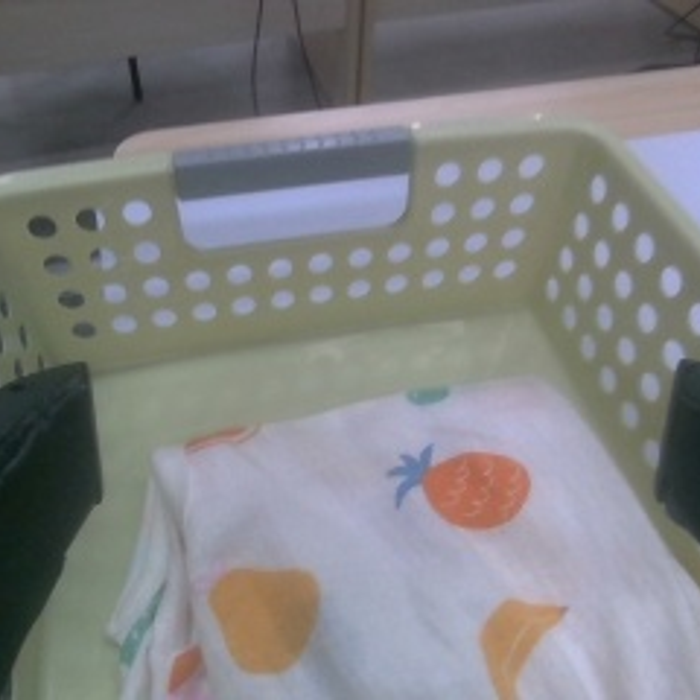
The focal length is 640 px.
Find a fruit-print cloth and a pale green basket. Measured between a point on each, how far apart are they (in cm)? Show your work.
Fruit-print cloth: at (403, 549), depth ~ 17.9 cm
Pale green basket: at (546, 272), depth ~ 24.8 cm
Difference across the image ~ 10.9 cm
Depth difference = 24.8 - 17.9 = 6.9 cm
Distance = sqrt(difference across the image**2 + depth difference**2) = sqrt(10.9**2 + 6.9**2) = 12.9 cm
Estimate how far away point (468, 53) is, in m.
1.713
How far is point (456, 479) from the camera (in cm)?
19.5
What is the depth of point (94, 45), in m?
1.213
